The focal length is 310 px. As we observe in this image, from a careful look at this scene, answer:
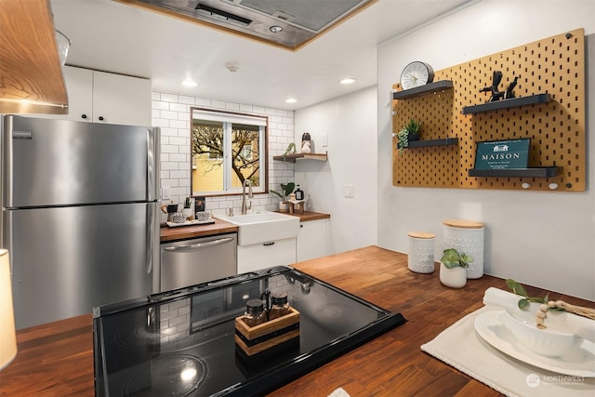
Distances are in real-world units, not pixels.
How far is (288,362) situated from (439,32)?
1.67 m

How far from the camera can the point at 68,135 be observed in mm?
1861

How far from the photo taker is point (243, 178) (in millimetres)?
3645

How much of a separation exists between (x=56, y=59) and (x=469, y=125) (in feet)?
5.02

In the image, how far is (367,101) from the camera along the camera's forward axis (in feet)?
9.44

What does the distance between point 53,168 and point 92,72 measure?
94cm

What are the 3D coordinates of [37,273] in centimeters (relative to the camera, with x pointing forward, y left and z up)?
(181, 152, -44)

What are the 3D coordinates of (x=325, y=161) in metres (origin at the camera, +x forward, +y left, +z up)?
(3.40, -0.31, 0.41)

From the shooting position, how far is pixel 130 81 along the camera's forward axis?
8.16ft

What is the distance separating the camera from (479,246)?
4.52 ft

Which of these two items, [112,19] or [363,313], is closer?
[363,313]

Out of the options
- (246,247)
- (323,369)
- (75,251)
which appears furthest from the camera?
(246,247)

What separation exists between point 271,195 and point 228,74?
162 cm

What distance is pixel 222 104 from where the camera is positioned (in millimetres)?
3346

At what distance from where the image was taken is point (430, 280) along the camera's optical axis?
135cm

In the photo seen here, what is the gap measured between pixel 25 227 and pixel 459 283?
2.28m

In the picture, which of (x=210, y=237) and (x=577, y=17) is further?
(x=210, y=237)

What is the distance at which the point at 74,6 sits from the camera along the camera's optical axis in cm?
147

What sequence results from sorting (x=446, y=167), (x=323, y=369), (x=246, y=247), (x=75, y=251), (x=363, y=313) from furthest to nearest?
(x=246, y=247)
(x=75, y=251)
(x=446, y=167)
(x=363, y=313)
(x=323, y=369)

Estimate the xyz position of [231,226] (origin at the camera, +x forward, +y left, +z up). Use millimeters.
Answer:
(2711, 576, -245)

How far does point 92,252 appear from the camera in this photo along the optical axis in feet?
6.38

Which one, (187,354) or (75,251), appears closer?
(187,354)

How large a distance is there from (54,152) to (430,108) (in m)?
2.15
